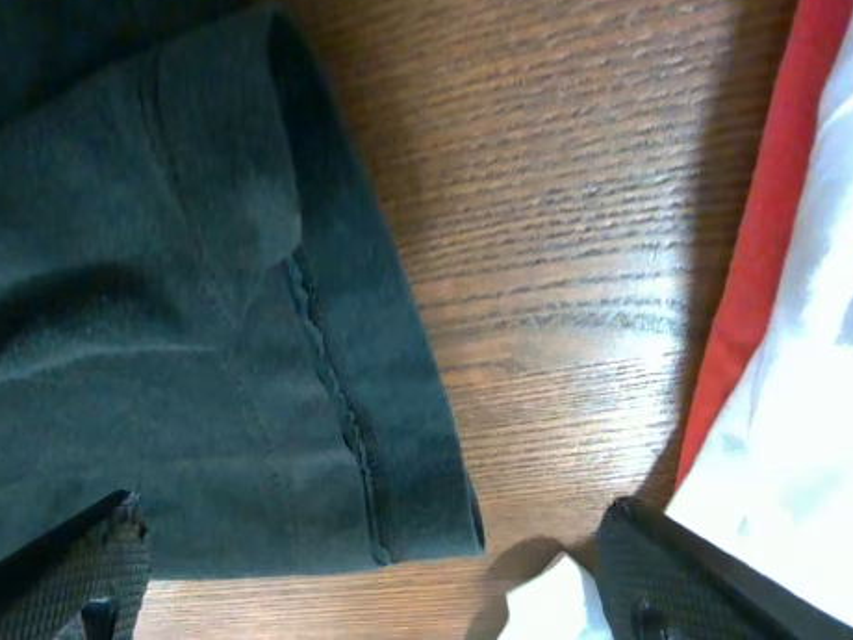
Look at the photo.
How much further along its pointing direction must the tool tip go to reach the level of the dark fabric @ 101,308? about 0.048 meters
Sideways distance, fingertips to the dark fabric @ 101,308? 0.060 meters to the left
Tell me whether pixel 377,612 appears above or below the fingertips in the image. below
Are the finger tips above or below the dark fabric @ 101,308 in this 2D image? below
